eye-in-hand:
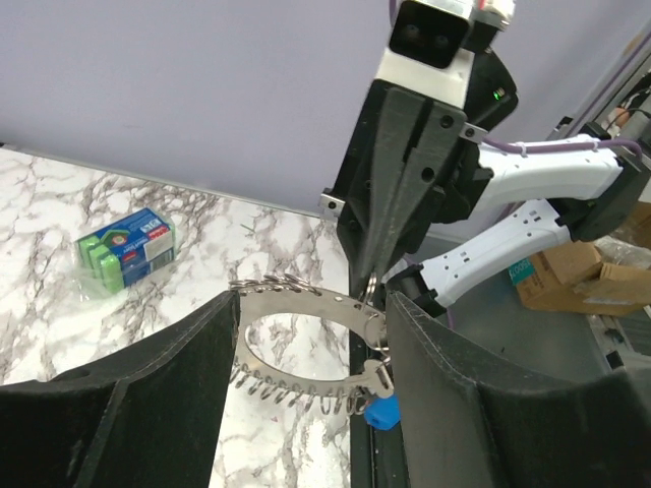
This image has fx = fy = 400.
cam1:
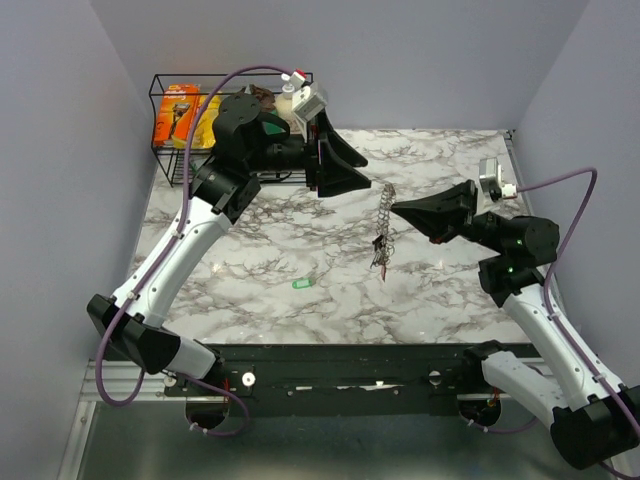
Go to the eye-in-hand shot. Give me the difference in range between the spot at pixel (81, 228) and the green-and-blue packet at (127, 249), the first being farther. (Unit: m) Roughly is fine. Around 0.09m.
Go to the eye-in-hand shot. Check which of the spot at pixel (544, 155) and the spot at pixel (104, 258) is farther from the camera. The spot at pixel (104, 258).
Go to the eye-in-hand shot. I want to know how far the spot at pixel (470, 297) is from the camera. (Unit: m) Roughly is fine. Around 0.80m.
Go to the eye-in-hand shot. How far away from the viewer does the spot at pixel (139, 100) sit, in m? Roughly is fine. Around 0.70m.
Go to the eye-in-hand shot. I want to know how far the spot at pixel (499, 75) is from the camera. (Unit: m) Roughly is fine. Around 0.29m.
